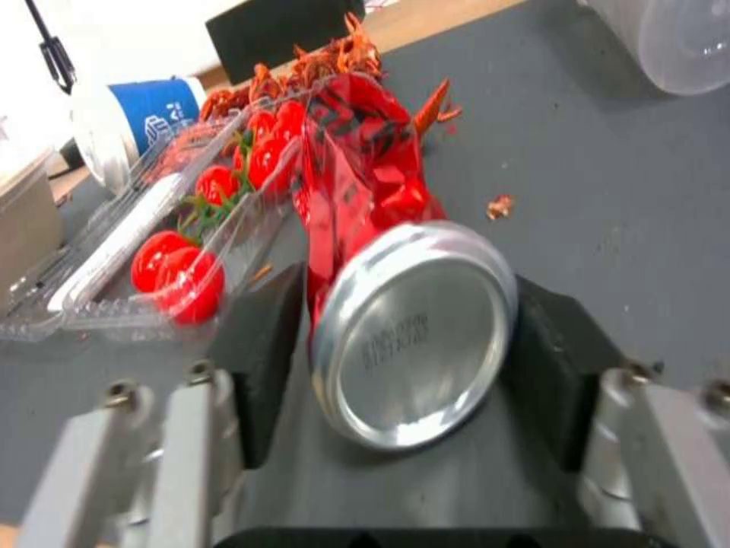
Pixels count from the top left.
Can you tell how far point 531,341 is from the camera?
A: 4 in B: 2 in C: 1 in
A

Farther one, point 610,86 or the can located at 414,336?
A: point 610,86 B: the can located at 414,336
A

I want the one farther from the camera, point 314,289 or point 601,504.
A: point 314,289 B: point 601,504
A

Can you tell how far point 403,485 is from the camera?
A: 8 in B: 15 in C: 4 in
C

